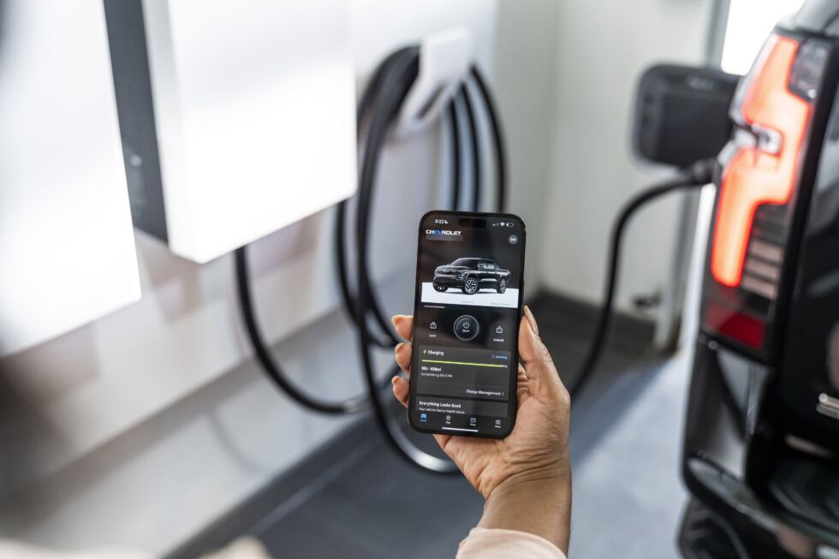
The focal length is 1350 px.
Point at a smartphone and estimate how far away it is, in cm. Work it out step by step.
Position in the image: (467, 323)
Edges: (460, 434), (473, 213)
Size in the image = √((473 - 460)² + (434 - 213)²) = 221 px
Real size ≈ 15.0 cm
Depth = focal length × real size / size in the image = 1350 × 15.0 / 221 = 91.6 cm
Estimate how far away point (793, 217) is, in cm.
112.6
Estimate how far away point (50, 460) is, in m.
1.266
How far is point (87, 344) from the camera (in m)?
1.240
